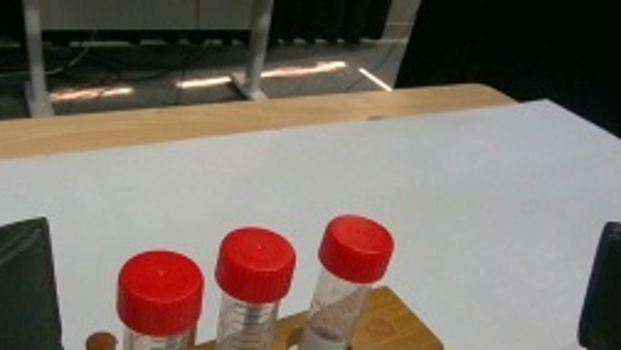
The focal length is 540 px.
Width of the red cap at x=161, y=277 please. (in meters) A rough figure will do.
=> I'd say 0.02 meters.
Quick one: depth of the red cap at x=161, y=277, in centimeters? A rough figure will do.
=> Approximately 13 centimeters.
